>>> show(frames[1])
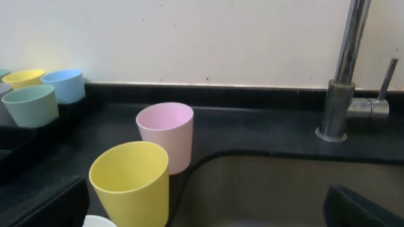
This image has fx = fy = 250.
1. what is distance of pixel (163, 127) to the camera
The depth is 354 mm.
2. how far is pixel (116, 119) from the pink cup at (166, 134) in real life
I'd say 231 mm.
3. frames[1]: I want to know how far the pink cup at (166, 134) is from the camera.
That's 301 mm.
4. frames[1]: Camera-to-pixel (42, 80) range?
Roughly 476 mm.
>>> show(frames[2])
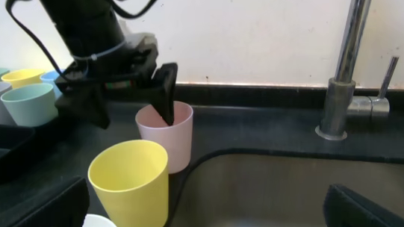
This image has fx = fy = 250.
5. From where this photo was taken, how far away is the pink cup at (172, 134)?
306 mm.
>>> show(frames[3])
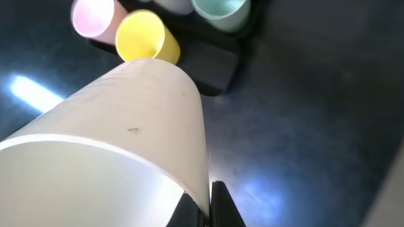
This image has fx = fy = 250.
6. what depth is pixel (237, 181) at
Roughly 365 mm from the viewpoint.
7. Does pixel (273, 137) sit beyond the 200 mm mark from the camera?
Yes.
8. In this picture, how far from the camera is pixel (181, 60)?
Close to 401 mm.
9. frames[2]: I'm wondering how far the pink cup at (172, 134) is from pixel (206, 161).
Around 86 mm, point to point.
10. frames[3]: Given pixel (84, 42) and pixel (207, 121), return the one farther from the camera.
It's pixel (84, 42).
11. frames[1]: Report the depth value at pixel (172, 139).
Looks like 309 mm.
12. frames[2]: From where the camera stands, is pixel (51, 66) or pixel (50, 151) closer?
That's pixel (50, 151).
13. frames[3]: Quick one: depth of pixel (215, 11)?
Approximately 335 mm.
